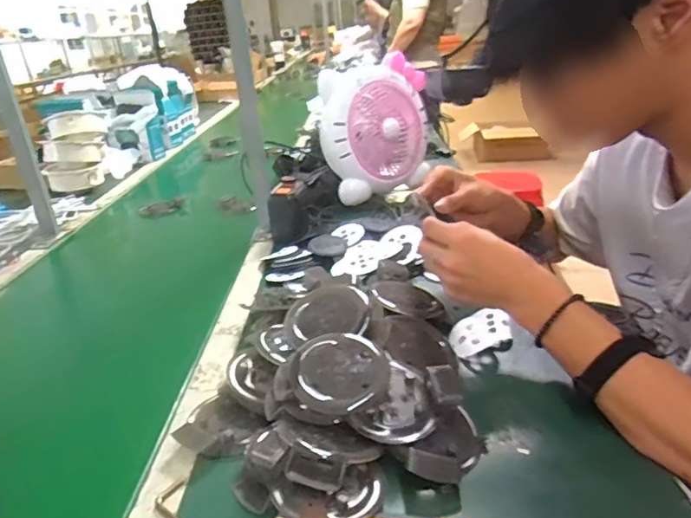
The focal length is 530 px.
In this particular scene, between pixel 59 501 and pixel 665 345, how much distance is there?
3.136 ft

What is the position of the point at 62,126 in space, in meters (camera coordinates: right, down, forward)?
(-0.673, -0.313, 1.227)

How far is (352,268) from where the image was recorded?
785mm

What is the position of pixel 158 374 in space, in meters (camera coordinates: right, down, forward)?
(-0.386, 0.238, 1.052)

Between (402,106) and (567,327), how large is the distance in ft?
2.25

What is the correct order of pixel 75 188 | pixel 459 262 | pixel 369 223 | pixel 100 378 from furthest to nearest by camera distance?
pixel 75 188, pixel 100 378, pixel 369 223, pixel 459 262

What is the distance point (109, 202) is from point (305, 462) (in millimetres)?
976

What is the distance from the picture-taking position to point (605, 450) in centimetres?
45.9

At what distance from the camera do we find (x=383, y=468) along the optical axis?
1.387ft

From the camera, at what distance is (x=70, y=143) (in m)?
1.23

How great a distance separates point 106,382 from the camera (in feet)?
3.27

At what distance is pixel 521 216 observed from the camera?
0.78 metres

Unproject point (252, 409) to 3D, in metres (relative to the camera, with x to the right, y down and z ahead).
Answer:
(-0.090, 0.145, 0.498)

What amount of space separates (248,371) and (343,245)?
1.142 feet

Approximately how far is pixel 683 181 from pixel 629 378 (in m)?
0.28

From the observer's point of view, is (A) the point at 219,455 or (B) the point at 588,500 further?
(A) the point at 219,455

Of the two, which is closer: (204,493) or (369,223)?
(204,493)

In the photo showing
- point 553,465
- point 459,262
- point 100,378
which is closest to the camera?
point 553,465

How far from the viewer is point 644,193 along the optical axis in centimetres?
69.0

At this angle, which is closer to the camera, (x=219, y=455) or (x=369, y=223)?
(x=219, y=455)

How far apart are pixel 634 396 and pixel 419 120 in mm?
757

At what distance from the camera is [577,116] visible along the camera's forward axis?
56.0cm

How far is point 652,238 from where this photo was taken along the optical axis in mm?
695
